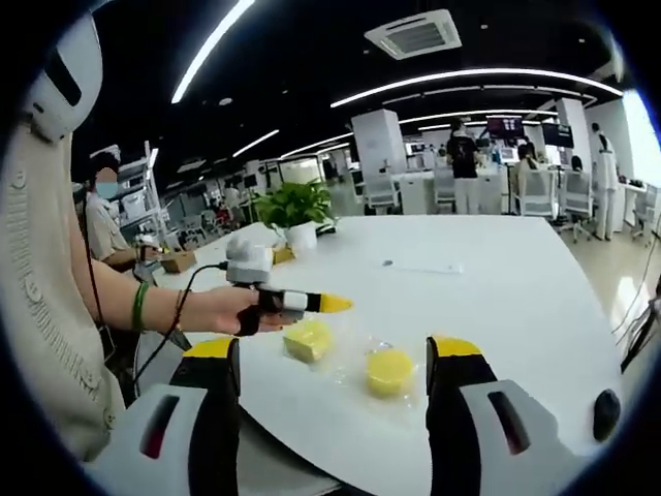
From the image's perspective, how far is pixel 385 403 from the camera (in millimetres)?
267

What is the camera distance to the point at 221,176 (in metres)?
5.613

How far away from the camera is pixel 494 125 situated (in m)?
2.184

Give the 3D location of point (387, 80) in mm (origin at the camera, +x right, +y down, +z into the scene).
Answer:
(1062, -3118, 3176)

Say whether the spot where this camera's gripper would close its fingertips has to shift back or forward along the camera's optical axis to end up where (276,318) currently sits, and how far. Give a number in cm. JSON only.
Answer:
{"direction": "forward", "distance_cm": 18.5}

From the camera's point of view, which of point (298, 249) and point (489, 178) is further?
point (489, 178)

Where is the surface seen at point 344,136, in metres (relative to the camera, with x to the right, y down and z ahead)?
(0.341, -2.907, 5.394)

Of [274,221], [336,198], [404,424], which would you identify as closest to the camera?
[404,424]

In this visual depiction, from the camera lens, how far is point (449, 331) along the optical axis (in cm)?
37.1

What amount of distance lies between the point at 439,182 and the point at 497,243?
2753 mm

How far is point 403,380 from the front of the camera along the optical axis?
0.269m

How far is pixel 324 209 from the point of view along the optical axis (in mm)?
1002

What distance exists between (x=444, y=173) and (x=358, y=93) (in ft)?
7.718

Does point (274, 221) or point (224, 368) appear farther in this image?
point (274, 221)

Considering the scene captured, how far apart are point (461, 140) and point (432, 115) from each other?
3.962m

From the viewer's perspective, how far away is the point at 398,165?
5402mm

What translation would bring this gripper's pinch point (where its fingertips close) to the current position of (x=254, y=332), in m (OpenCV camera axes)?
(-0.129, 0.078, 0.170)

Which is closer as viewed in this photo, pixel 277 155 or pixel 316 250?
pixel 316 250

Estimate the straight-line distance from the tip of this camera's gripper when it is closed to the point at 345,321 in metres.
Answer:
0.386

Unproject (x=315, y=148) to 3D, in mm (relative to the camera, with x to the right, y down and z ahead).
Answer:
(-440, -2587, 5468)

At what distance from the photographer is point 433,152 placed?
5092 mm

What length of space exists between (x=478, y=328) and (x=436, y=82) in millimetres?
5389

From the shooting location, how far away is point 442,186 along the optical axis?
297.1cm

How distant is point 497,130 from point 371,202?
8.308ft

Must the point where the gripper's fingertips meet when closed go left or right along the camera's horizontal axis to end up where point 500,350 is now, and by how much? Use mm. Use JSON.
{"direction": "right", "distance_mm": 297}

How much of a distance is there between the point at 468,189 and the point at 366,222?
212.4 cm

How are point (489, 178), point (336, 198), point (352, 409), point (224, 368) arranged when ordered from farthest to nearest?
point (336, 198) > point (489, 178) > point (352, 409) > point (224, 368)
